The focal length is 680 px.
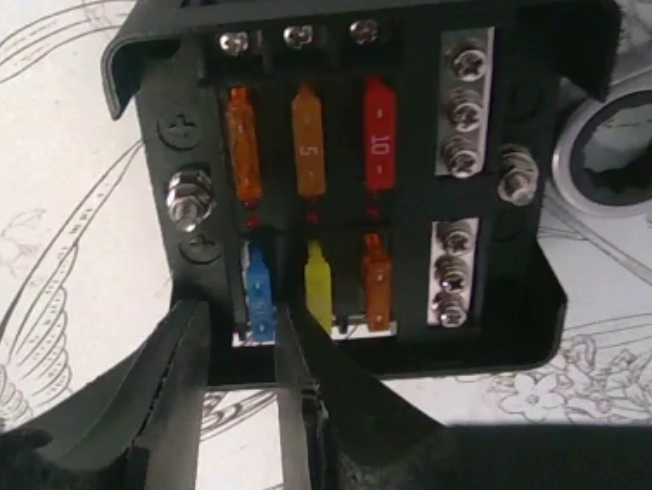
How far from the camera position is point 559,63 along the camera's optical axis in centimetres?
13.3

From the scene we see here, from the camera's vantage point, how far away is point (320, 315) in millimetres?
147

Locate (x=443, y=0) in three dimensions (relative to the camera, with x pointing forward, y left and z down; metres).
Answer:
(0.114, -0.019, -0.040)

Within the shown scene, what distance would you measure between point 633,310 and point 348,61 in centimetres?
12.2

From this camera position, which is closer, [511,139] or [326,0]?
[326,0]

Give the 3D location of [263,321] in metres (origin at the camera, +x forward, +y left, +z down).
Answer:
(0.147, 0.014, 0.016)

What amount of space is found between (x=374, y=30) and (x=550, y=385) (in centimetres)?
13.5

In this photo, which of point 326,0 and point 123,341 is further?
point 123,341

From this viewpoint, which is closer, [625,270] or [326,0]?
[326,0]

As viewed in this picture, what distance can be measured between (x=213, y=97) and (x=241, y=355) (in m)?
0.064

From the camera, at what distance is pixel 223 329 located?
16.0 centimetres

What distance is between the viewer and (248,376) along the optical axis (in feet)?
0.521

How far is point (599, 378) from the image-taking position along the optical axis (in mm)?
213

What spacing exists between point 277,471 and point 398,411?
0.496 ft

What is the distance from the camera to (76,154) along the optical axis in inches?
6.18

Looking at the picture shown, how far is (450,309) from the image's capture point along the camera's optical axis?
154mm

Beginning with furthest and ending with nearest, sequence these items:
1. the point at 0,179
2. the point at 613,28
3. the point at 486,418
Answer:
the point at 486,418 > the point at 0,179 > the point at 613,28

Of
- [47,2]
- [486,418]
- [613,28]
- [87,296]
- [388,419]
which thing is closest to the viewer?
[388,419]

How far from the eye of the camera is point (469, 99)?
128 mm

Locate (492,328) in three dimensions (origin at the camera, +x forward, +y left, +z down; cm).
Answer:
(16.1, -3.8, 1.9)

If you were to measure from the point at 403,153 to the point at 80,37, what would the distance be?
2.90 inches

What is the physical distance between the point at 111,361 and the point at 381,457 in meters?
0.145

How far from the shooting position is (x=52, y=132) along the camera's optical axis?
0.153m
